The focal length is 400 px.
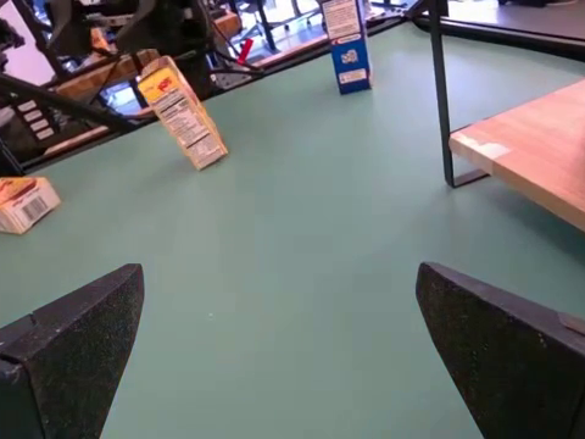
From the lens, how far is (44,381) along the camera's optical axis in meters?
0.060

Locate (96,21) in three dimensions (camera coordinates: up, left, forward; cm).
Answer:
(21.3, 21.0, 40.2)

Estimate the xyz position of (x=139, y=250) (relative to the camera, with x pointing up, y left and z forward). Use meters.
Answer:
(-0.031, 0.150, 0.375)

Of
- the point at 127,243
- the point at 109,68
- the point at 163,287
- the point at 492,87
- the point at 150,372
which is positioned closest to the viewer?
the point at 150,372

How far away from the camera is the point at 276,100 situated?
595mm

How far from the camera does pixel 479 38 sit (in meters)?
0.548

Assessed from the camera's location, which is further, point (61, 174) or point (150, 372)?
point (61, 174)

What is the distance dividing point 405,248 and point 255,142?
0.272 meters

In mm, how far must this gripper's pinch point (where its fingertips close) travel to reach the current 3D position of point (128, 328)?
44

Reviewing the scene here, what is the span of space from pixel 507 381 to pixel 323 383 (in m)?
0.154

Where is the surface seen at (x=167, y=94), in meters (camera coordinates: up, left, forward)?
(0.138, 0.139, 0.425)

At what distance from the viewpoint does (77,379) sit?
70 millimetres

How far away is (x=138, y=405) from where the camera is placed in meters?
0.237

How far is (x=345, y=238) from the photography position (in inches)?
12.17

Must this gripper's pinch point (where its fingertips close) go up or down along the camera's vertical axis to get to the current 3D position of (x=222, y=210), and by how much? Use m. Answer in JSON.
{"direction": "up", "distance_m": 0.027}

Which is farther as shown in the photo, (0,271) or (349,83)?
(349,83)

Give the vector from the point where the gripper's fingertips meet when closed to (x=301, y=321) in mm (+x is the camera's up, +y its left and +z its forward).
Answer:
(-47, -6, 147)

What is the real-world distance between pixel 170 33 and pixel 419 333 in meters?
0.359

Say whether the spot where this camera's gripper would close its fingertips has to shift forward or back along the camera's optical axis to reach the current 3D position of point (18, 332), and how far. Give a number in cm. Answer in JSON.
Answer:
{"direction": "back", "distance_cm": 4.7}

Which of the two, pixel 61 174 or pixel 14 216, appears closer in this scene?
pixel 14 216

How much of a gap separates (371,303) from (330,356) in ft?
0.145

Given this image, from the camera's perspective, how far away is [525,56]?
46.8 cm

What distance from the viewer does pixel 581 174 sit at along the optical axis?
0.228 m

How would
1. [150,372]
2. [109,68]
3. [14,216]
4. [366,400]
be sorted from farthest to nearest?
[109,68] → [14,216] → [150,372] → [366,400]

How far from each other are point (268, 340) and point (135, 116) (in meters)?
0.568

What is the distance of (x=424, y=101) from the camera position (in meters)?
0.453

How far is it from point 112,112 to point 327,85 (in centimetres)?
36.5
